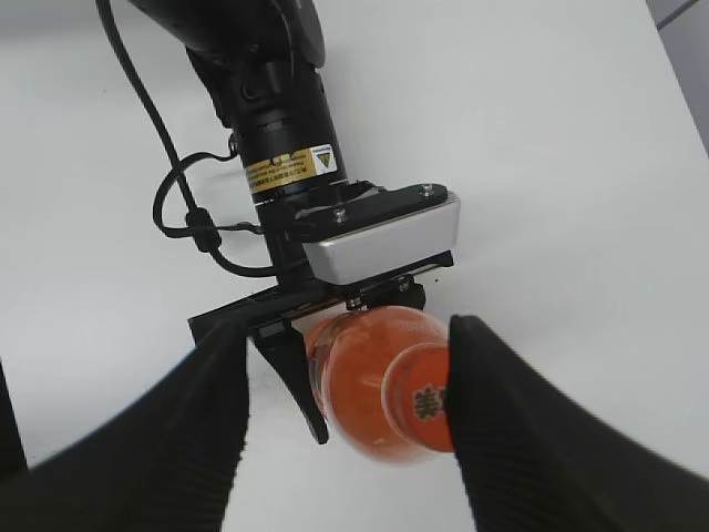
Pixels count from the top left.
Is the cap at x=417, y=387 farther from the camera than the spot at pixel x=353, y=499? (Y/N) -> N
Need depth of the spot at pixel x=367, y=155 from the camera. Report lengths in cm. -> Around 41.4 centimetres.
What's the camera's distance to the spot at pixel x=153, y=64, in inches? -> 15.9 inches or so.
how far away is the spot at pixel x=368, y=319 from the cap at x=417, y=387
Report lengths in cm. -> Somewhere around 5.2 centimetres.
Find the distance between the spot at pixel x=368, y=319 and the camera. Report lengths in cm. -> 19.7 centimetres or so.
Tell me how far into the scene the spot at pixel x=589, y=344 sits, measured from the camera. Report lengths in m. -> 0.409 metres.
